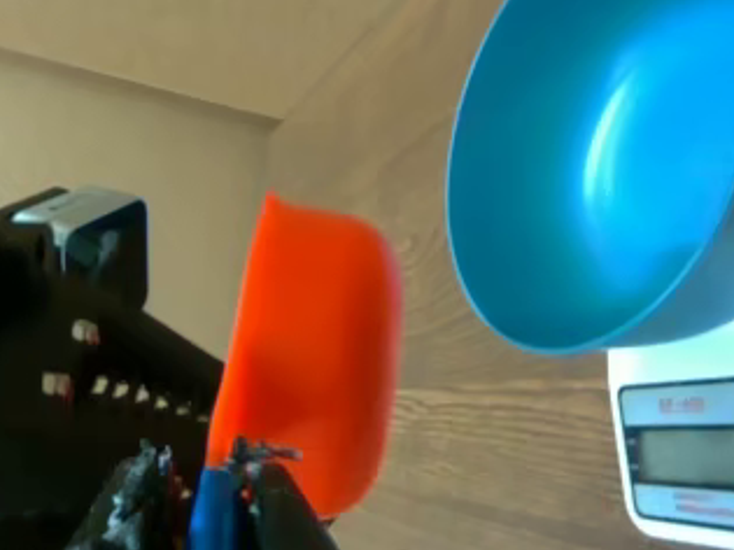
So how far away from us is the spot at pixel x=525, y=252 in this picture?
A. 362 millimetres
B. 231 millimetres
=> A.
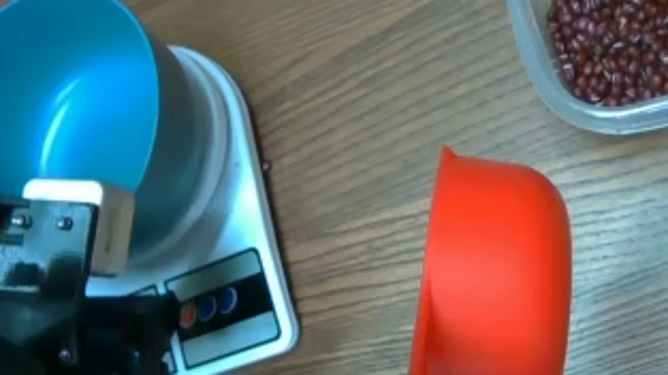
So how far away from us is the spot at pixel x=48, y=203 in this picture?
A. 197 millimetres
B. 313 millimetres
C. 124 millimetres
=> B.
